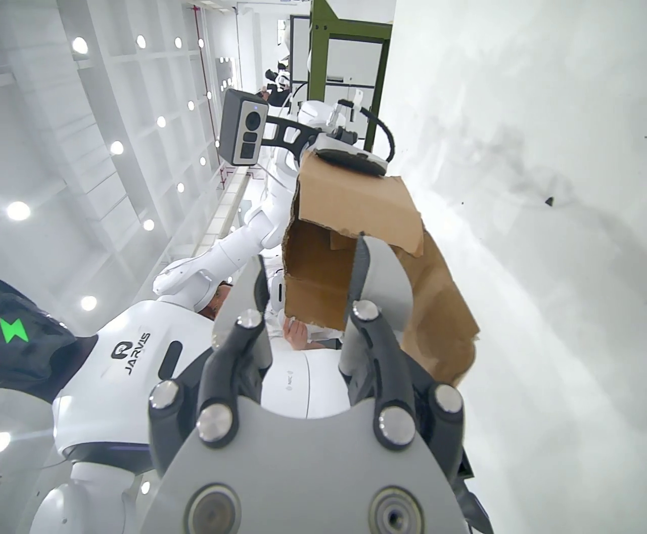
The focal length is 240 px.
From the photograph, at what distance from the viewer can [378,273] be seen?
0.313 feet

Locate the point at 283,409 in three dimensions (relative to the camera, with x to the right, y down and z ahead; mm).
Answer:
(-68, 292, 430)

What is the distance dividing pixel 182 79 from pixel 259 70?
173.4cm

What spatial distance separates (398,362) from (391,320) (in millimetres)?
24

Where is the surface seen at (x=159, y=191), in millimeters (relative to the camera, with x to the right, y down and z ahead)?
(-3276, -1208, 4759)

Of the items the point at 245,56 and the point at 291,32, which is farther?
the point at 245,56

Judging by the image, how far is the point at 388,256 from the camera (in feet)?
0.331

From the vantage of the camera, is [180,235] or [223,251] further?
[180,235]

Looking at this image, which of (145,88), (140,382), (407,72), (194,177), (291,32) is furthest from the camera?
(194,177)

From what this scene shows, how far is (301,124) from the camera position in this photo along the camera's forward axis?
0.291 meters

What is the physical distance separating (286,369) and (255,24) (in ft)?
22.874

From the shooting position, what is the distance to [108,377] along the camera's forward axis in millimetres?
342

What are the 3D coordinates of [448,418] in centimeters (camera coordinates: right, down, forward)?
(3.4, 4.5, 6.1)

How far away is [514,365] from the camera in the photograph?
0.231 meters

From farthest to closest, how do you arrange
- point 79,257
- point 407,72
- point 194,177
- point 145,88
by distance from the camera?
point 194,177 > point 145,88 > point 79,257 > point 407,72

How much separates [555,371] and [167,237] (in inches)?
233.65

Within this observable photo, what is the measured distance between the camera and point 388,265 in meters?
0.098

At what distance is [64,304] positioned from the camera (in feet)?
10.551

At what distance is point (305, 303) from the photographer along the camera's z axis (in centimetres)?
17.3

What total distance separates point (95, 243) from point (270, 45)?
17.683 feet

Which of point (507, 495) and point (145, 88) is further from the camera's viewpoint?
point (145, 88)

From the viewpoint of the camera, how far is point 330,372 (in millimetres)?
498

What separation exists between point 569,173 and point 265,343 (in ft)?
0.835
